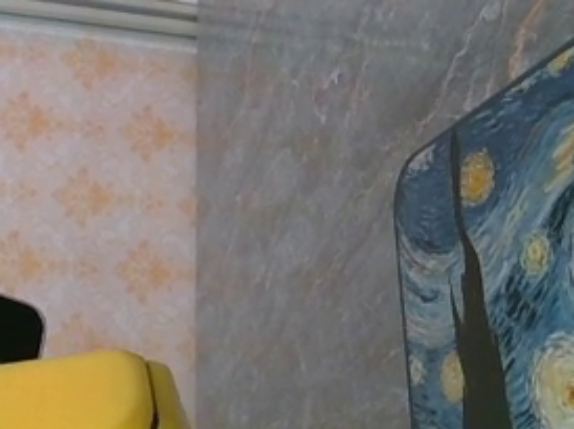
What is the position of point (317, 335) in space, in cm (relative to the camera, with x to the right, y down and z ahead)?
(1.6, 6.8, 46.0)

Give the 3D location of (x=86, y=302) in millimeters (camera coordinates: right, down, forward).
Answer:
(-186, 82, 743)

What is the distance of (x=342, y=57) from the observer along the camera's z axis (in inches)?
18.03

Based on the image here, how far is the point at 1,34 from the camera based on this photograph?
780mm

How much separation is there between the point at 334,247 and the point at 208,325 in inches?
9.62

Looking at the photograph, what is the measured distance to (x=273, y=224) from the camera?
541 millimetres

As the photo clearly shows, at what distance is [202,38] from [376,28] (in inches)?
14.48

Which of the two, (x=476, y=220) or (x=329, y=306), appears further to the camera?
(x=329, y=306)

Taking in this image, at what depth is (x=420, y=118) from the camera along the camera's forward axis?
1.224 ft

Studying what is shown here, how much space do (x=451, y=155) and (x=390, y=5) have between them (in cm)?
22.2

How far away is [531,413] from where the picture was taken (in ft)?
0.560

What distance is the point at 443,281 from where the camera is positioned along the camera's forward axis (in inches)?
8.03

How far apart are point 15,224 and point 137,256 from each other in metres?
0.118

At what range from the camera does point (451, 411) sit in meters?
0.197

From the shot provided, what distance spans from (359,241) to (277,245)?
0.117 meters

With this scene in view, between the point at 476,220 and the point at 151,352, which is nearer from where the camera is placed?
the point at 476,220

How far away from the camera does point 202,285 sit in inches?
27.30

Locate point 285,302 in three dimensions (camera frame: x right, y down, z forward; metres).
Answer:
(-0.002, 0.055, 0.510)

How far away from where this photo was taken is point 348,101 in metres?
0.444

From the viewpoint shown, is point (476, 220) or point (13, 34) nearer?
point (476, 220)

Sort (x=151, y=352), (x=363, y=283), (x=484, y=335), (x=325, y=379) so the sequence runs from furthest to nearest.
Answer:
(x=151, y=352) → (x=325, y=379) → (x=363, y=283) → (x=484, y=335)

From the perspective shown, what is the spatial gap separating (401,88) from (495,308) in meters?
0.222

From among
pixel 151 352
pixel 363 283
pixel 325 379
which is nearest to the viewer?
pixel 363 283
